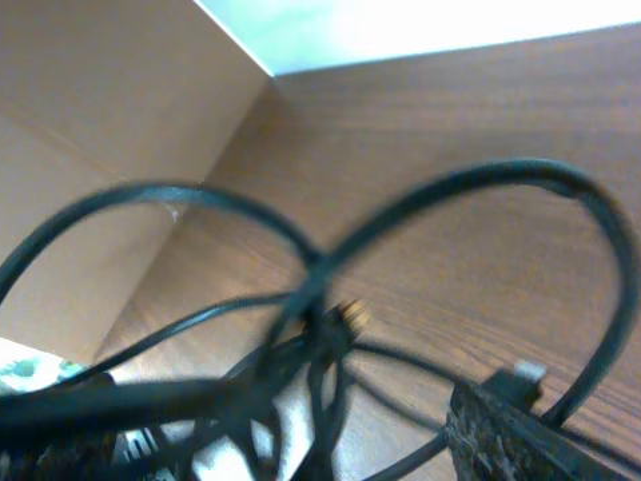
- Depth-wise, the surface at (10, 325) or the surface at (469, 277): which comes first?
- I'd say the surface at (469, 277).
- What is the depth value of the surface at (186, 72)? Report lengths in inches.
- Estimated at 37.0 inches.
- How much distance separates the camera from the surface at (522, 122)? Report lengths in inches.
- Roughly 20.9 inches from the viewpoint.
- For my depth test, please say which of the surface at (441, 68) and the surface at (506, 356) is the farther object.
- The surface at (441, 68) lies farther out.
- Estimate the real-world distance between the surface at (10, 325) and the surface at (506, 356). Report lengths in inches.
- Roughly 35.9 inches in a straight line.
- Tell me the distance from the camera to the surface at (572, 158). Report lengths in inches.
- Somewhere near 18.5 inches.
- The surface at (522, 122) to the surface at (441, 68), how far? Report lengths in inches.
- Looks like 7.7 inches.
